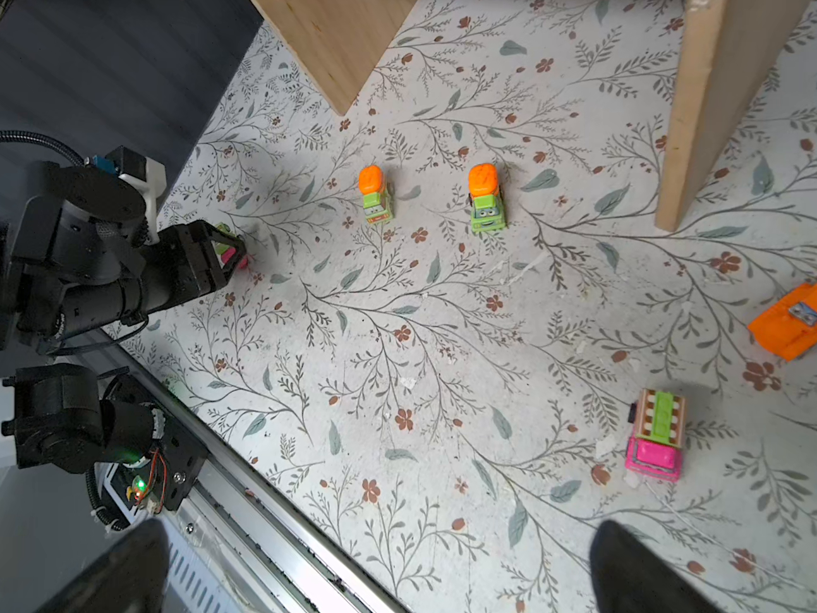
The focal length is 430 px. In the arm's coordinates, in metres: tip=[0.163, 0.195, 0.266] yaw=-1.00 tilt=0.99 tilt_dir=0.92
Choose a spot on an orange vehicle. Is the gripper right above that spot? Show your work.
Orange vehicle: pixel (791, 327)
Where the gripper would land: (543, 517)
Error right in the picture ≈ 0.162 m
Error up in the picture ≈ 0.097 m
Picture right, in the arm's axes = (cos(yaw), sin(yaw)) = (cos(-1.00), sin(-1.00)) = (0.540, -0.841)
Picture up, in the arm's axes = (-sin(yaw), cos(yaw)) = (0.841, 0.540)
Move = error right · picture right + error up · picture up = 0.162 · (0.540, -0.841) + 0.097 · (0.841, 0.540) = (0.169, -0.084) m
New position = tip + move = (0.163, 0.195) + (0.169, -0.084) = (0.332, 0.111) m
Distance to move = √(0.169² + (-0.084)²) = 0.189 m
Lined up (within 0.02 m)? 0.189 ≥ 0.02, so no
